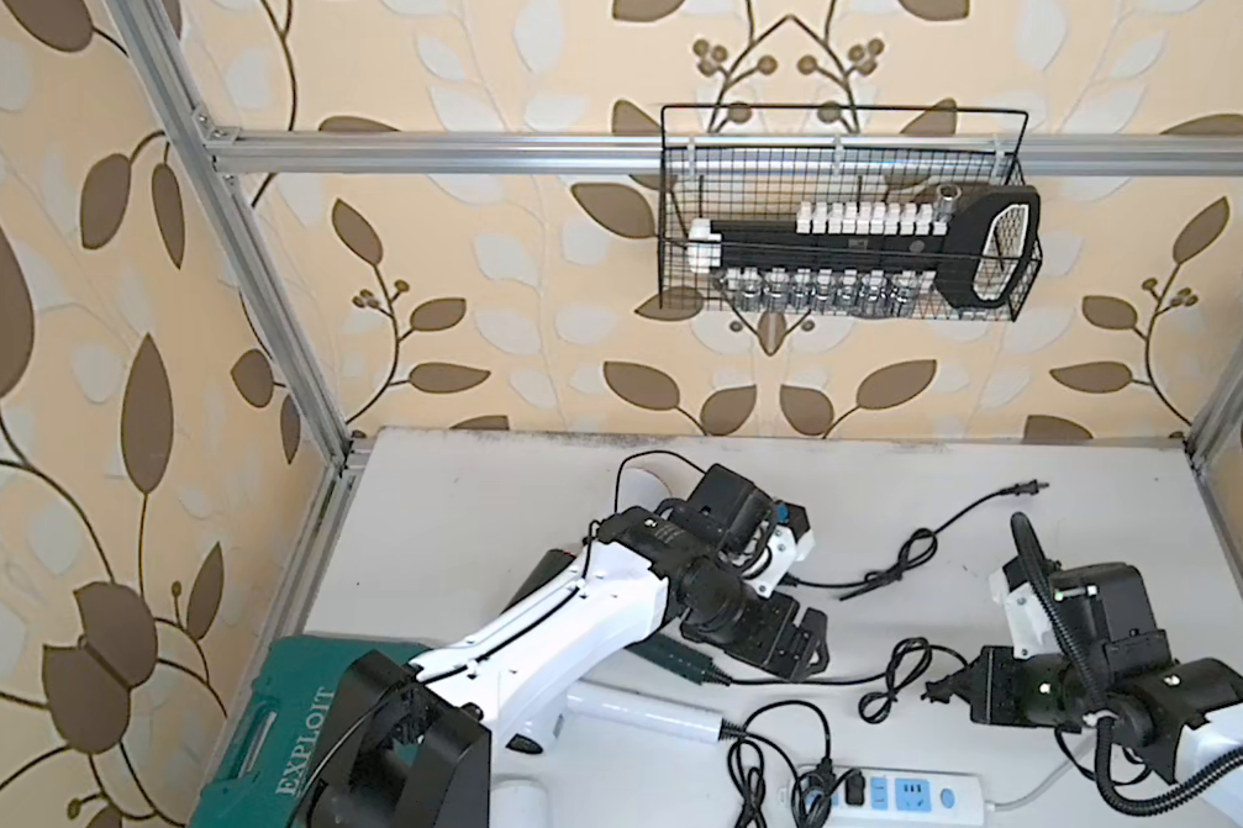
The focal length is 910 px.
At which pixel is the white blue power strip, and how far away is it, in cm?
(918, 799), 88.7 cm
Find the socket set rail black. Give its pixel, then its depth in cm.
(975, 242), 85.2 cm
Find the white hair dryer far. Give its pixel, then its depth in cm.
(920, 547), 111.2 cm
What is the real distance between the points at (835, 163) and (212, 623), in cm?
83.2
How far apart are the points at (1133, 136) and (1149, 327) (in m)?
0.270
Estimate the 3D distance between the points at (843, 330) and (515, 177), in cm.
42.5
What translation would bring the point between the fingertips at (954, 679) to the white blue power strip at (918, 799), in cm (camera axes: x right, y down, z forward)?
-2.7, 12.2, 2.9
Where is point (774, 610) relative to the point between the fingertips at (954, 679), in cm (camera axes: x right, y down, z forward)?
-17.5, -7.2, -7.8
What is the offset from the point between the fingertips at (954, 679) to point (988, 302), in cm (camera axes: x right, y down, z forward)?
4.5, -36.7, 4.5
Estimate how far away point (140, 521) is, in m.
0.876
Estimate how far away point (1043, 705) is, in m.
0.722
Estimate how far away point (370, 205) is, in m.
1.008
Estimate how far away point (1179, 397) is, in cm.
120.5
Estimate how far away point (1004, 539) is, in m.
1.121
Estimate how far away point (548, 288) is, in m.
1.076
